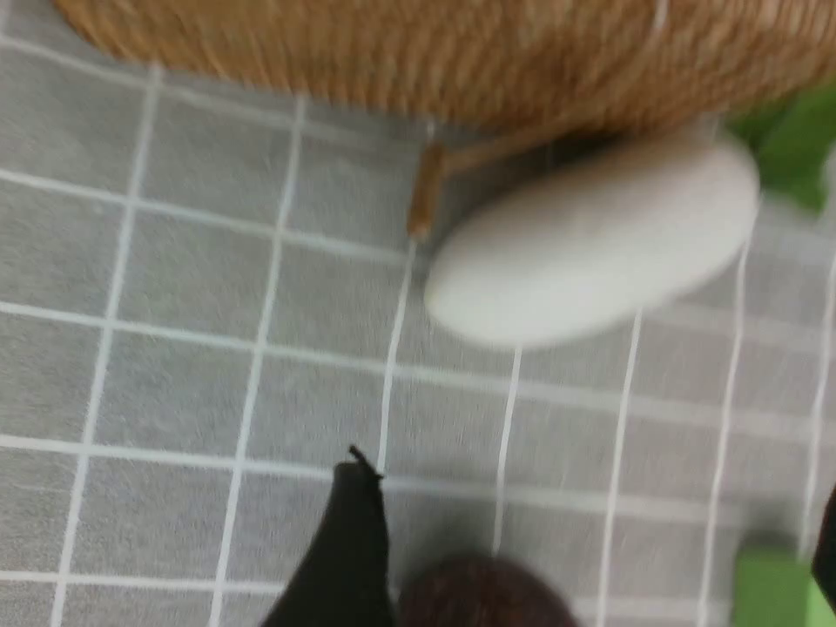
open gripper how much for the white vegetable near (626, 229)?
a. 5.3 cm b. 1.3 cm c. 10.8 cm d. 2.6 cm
a. 5.3 cm

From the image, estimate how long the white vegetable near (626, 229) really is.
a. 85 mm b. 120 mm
b. 120 mm

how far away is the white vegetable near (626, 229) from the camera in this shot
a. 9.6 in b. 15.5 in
a. 9.6 in

